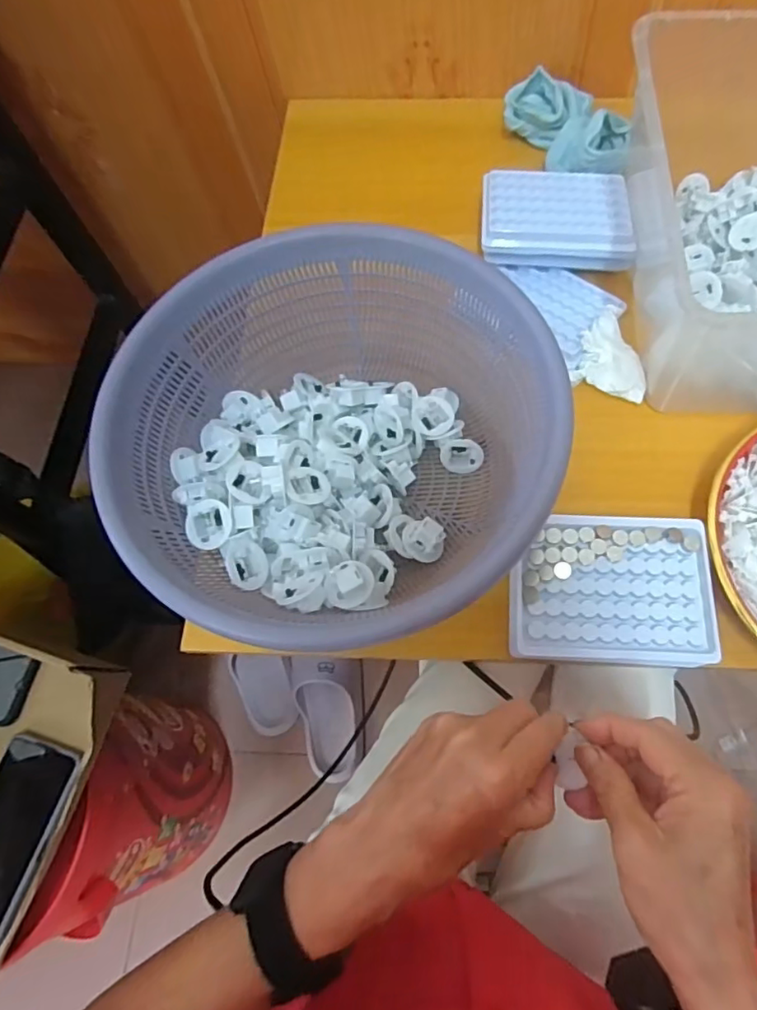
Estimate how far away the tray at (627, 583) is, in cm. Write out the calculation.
Edges: (509, 591), (713, 591)
True size ≈ 13.9 cm
Size in the image = 713 − 509 = 204 px
Focal length ≈ 570 px
Distance = focal length × true size ÷ size in the image = 570 × 13.9 ÷ 204 = 38.8 cm
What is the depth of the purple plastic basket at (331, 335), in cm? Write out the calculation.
Edges: (88, 439), (573, 439)
True size ≈ 34.4 cm
Size in the image = 573 − 88 = 485 px
Distance = focal length × true size ÷ size in the image = 570 × 34.4 ÷ 485 = 40.4 cm
